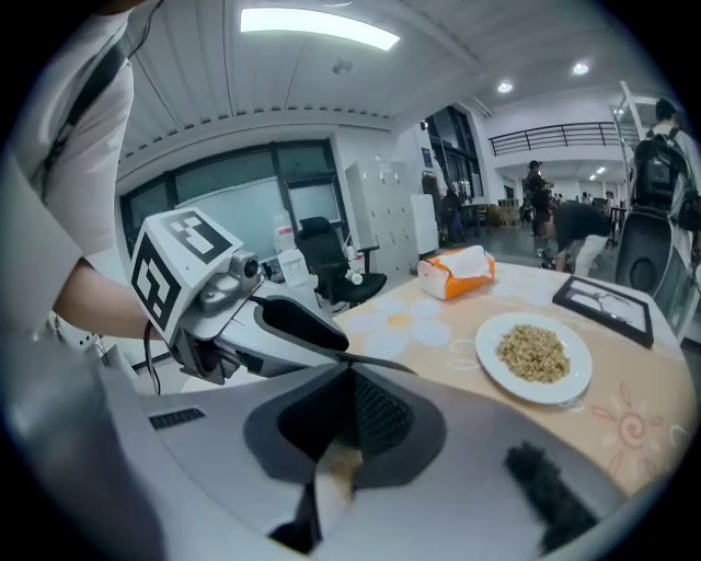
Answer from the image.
> What's the straight distance from pixel (409, 277) over to pixel (325, 359)? Answer in m. Roughly is fine.
2.6 meters
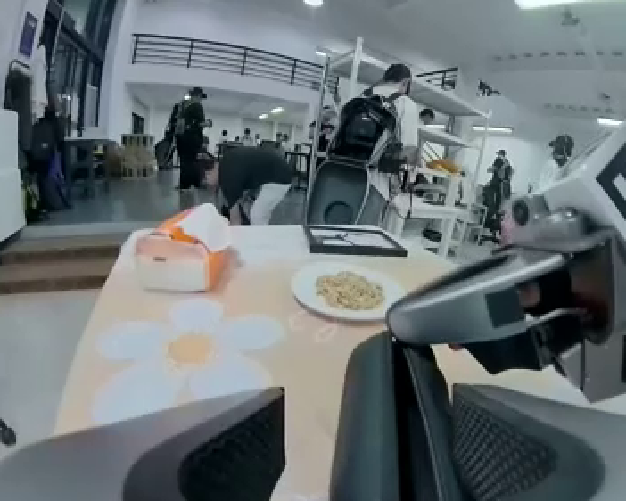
> What's the straight distance from pixel (159, 386) over to pixel (575, 213)? Answer in m. Roughly is fine.
0.3 meters
